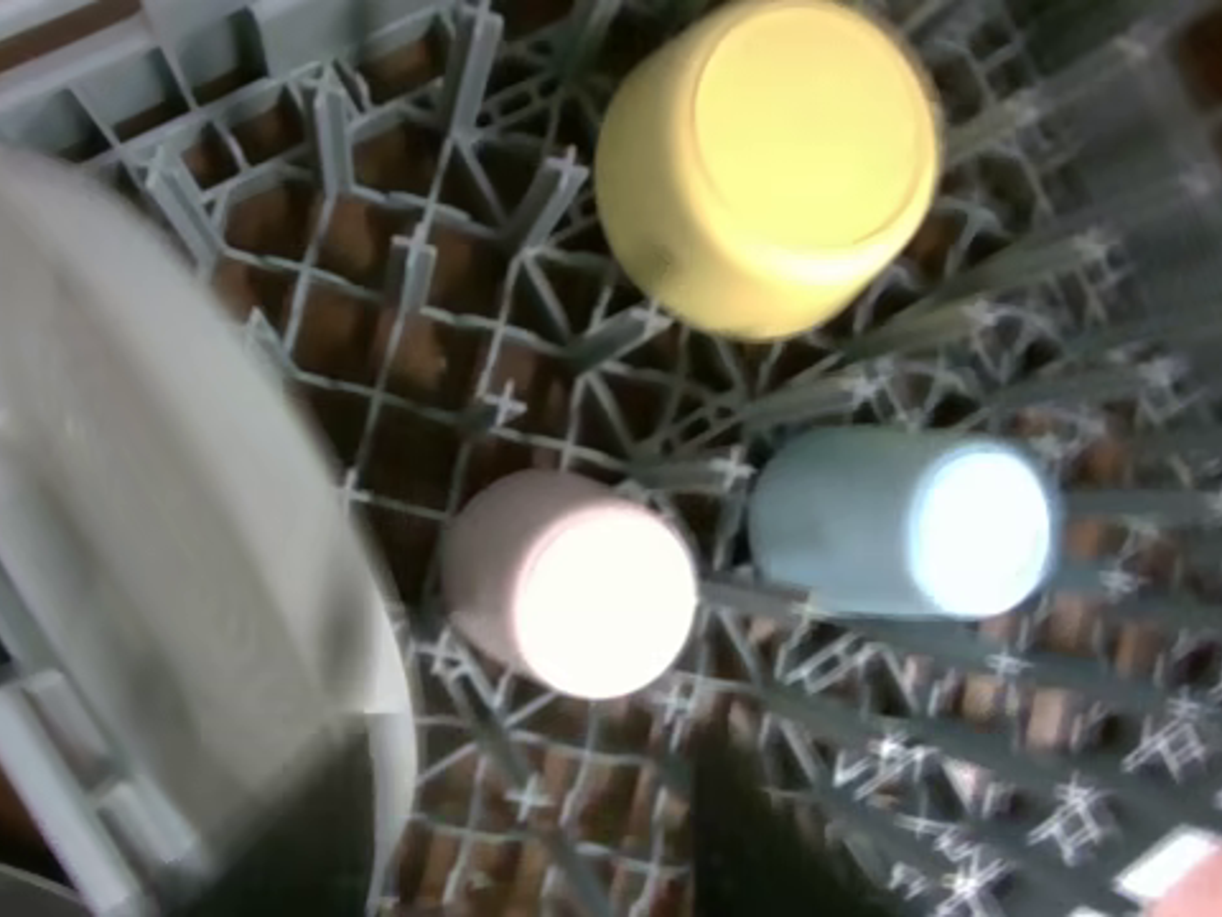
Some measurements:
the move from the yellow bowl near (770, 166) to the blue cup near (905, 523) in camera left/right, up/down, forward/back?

right by 0.038 m / down by 0.115 m / back by 0.012 m

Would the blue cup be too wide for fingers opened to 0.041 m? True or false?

true

